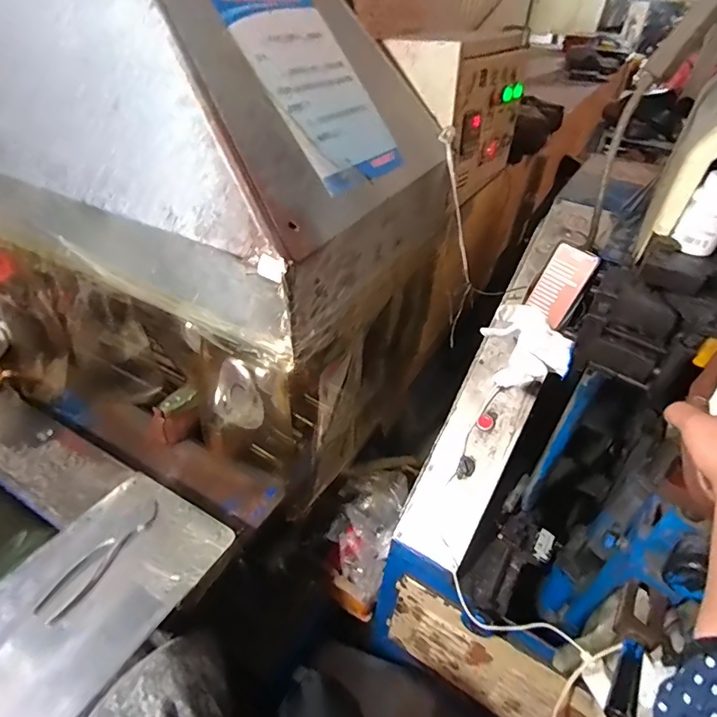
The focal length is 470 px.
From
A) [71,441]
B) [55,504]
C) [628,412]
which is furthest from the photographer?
[628,412]

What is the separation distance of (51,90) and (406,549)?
0.90m

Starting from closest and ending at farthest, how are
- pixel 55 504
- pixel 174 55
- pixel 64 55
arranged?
pixel 174 55, pixel 64 55, pixel 55 504

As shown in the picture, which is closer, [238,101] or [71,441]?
[238,101]

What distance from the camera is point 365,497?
116.8cm

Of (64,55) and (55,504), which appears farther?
(55,504)

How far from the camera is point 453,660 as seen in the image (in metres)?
0.97

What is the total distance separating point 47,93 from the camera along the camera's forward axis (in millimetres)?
635

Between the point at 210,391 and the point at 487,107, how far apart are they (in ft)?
2.52

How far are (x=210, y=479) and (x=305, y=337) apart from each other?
40.3cm

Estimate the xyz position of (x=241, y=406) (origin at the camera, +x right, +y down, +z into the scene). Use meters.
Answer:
(-0.226, 0.092, 0.909)

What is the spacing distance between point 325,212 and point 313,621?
108.4 centimetres

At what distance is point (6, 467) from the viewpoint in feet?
2.63

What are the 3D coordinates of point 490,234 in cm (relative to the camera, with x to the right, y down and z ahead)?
(38.7, -36.5, 137.7)

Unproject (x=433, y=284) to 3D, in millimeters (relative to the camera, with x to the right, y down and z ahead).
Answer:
(166, -164, 1042)

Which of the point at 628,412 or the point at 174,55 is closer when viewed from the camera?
the point at 174,55

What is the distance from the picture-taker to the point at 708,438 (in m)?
0.43

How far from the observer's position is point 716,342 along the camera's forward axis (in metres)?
0.54

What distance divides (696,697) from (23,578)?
0.76m

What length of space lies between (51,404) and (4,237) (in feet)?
1.18

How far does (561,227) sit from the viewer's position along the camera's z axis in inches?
36.23

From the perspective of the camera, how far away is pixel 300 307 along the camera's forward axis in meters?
0.58

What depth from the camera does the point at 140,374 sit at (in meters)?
0.96
